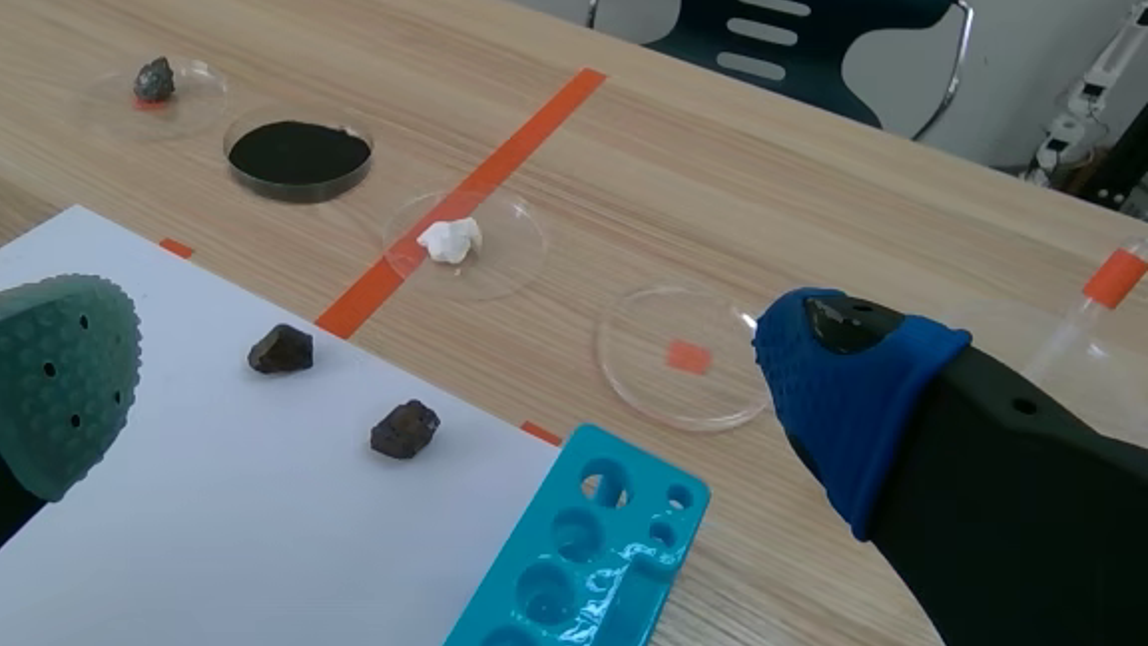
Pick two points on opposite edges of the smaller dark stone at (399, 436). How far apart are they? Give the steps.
Real size ≈ 2.6 cm
Edges: (383, 453), (427, 410)
Size in pixels = √((427 - 383)² + (453 - 410)²) = 62 px
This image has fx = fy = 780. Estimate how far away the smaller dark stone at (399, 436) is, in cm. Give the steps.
Distance = focal length × real size / size in pixels = 780 × 2.6 / 62 = 32.7 cm
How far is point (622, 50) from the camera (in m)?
0.621
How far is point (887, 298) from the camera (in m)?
0.447
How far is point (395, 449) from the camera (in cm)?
33.0
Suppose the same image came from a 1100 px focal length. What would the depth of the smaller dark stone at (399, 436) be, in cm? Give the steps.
Distance = focal length × real size / size in pixels = 1100 × 2.6 / 62 = 46.1 cm
